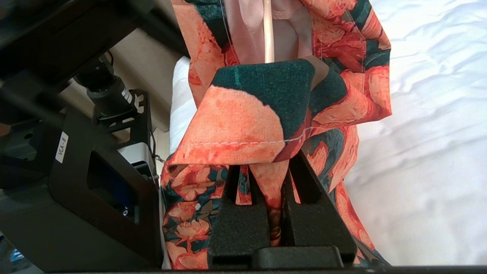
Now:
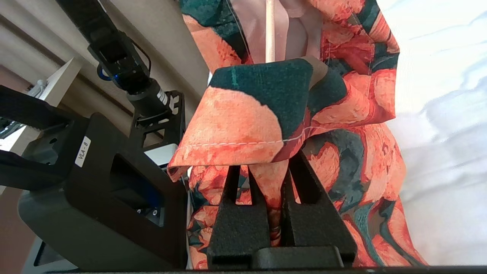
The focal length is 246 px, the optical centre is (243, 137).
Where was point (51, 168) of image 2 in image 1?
[30, 163]
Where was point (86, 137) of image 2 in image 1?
[63, 133]
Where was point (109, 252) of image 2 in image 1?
[87, 252]
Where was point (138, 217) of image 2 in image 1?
[118, 215]
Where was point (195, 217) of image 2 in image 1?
[170, 213]
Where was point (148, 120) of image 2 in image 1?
[111, 119]
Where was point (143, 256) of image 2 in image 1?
[122, 254]
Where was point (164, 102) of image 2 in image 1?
[129, 101]
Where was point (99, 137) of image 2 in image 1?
[76, 133]
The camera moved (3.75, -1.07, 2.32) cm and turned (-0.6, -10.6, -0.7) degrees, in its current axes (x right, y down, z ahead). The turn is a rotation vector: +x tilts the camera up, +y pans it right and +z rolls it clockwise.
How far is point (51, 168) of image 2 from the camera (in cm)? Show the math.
In image 1: (30, 163)
Lens distortion: small
Corrected for the turn = (30, 163) rotated by (0.6, 10.6, 0.7) degrees = (99, 155)
Shift in x = 99 - 51 = 48 px
Pixels from centre = 99 - 243 = -144 px
Depth = (focal length * move right - pixels from centre * move ahead) / shift = (246 * 3.75 - (-144) * 2.32) / 48 = (922.5 - (-334.08)) / 48 = 1256.58 / 48 = 26.2 cm
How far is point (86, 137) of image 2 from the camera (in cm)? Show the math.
In image 1: (63, 133)
Lens distortion: small
Corrected for the turn = (63, 133) rotated by (0.6, 10.6, 0.7) degrees = (125, 129)
Shift in x = 125 - 86 = 39 px
Pixels from centre = 125 - 243 = -118 px
Depth = (focal length * move right - pixels from centre * move ahead) / shift = (246 * 3.75 - (-118) * 2.32) / 39 = (922.5 - (-273.76)) / 39 = 1196.26 / 39 = 30.7 cm
